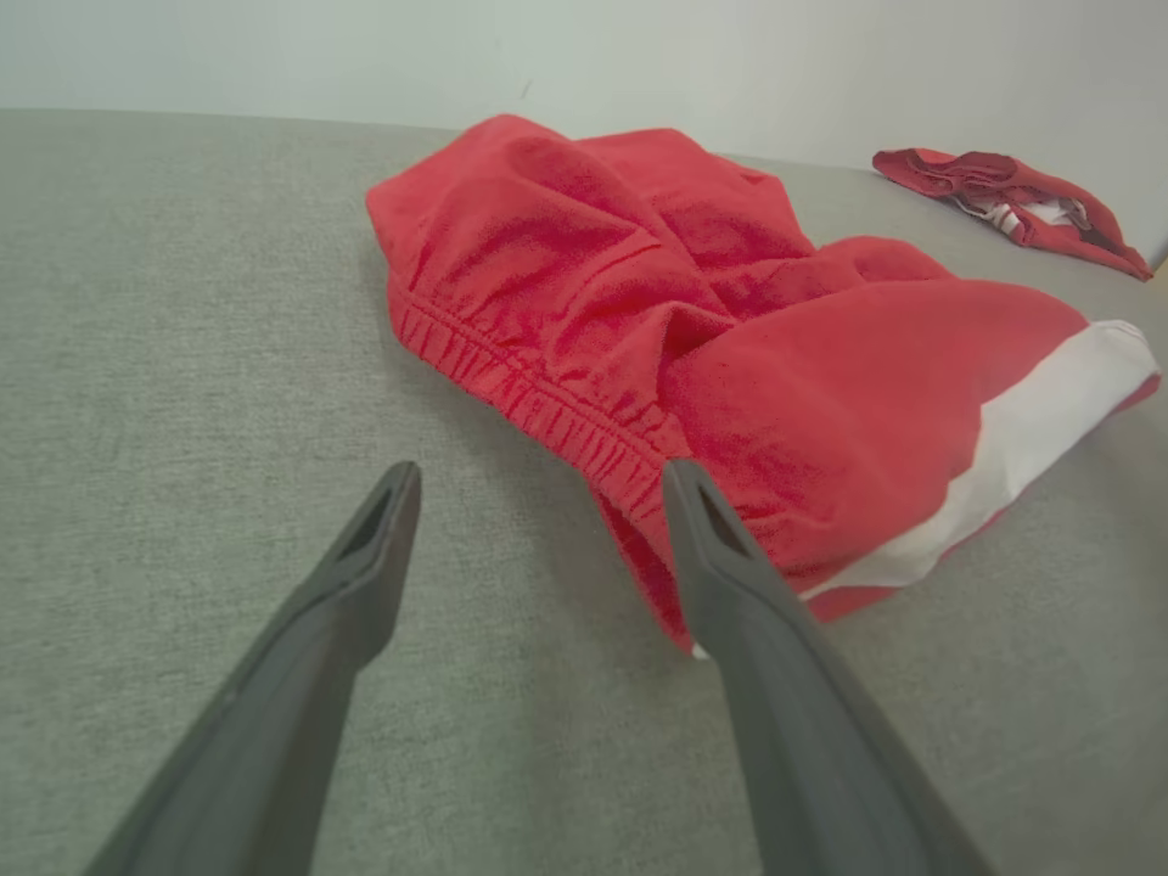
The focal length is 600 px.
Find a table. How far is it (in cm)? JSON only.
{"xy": [0, 366], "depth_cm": 17.9}
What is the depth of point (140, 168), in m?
0.276
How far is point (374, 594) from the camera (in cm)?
8.5
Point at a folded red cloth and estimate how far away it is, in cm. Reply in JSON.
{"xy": [1009, 201], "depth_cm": 44.5}
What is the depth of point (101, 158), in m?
0.276
